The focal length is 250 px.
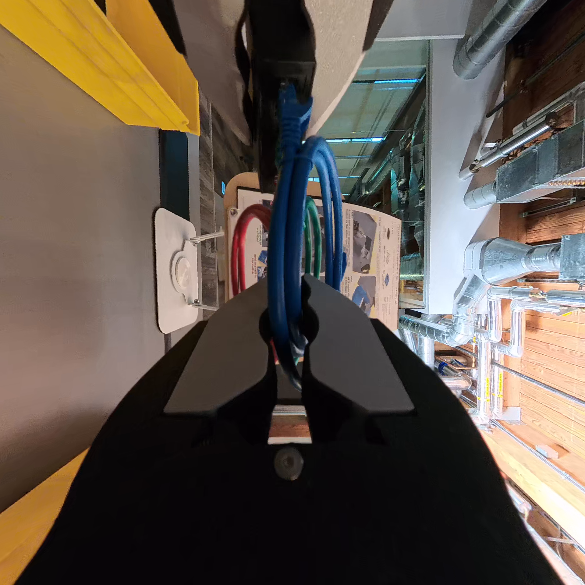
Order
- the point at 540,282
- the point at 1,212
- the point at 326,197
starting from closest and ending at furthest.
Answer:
the point at 326,197 → the point at 1,212 → the point at 540,282

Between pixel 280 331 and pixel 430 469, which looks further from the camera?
pixel 280 331

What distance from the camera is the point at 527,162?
190.1 centimetres

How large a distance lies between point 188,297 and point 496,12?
3421mm

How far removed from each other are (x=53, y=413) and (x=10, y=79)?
30.8 cm

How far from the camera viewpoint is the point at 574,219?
7.330 feet

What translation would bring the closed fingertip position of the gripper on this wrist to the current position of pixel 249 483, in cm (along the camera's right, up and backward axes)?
(-0.7, -4.4, 9.8)

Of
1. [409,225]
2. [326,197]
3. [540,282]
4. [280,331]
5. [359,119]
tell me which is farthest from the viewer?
[359,119]

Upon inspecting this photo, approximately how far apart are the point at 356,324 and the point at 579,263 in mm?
2441

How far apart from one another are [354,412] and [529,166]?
2.76 m

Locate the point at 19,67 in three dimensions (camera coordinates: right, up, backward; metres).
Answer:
(-0.243, 0.200, -0.218)

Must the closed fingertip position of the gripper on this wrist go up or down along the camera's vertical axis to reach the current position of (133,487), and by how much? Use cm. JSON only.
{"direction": "down", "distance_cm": 4.4}

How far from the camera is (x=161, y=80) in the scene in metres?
0.34

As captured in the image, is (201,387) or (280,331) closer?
(201,387)

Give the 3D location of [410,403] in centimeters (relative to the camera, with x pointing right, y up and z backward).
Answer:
(3.2, -3.0, -6.6)

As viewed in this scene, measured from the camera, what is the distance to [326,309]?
0.10 metres

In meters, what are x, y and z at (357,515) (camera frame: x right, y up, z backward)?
(0.012, -0.040, -0.043)

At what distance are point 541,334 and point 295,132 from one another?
3593mm

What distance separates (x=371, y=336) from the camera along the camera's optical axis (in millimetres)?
88

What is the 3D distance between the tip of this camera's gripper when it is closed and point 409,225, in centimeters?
421.7

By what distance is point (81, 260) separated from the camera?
0.918 feet

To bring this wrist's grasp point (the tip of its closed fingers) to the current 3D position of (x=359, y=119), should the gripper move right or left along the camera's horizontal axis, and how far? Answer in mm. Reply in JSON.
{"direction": "right", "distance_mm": 1242}

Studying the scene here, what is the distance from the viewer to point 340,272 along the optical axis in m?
0.15

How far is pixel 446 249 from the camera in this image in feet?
8.92

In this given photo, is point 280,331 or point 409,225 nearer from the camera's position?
point 280,331

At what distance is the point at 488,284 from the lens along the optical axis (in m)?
2.46

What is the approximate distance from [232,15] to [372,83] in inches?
190.69
